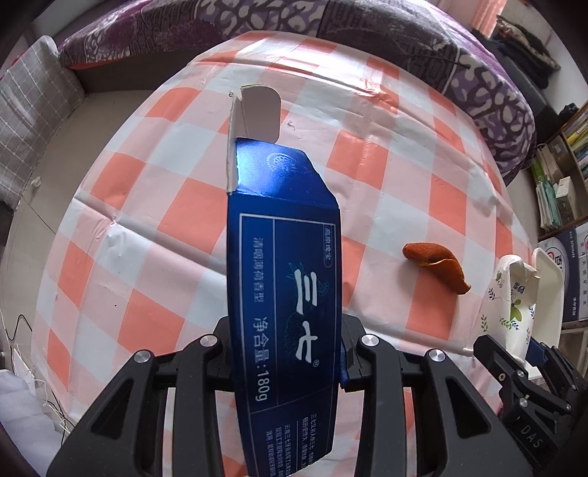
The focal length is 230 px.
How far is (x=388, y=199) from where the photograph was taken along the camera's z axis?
0.643ft

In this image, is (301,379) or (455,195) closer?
(301,379)

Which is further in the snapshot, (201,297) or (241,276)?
(201,297)

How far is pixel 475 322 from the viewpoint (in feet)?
0.554

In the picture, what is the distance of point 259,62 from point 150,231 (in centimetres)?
25.0

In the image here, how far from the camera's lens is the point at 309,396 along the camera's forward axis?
6.7cm

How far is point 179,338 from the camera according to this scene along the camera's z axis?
152 mm

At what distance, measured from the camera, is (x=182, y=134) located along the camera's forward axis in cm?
19.8

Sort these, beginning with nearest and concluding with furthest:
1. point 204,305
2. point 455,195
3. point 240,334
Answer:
point 240,334, point 204,305, point 455,195

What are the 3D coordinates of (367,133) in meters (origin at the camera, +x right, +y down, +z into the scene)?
(0.084, -0.119, 0.214)

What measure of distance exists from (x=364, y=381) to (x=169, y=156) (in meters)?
0.234

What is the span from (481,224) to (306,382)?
269 mm

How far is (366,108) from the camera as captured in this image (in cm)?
21.6

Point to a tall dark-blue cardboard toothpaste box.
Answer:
(284, 286)

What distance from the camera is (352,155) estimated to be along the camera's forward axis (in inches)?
8.09

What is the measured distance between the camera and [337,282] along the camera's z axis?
7.5cm

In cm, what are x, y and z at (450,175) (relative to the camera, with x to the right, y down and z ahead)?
(18.9, -7.9, 20.9)

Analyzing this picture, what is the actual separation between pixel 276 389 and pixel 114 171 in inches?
10.03
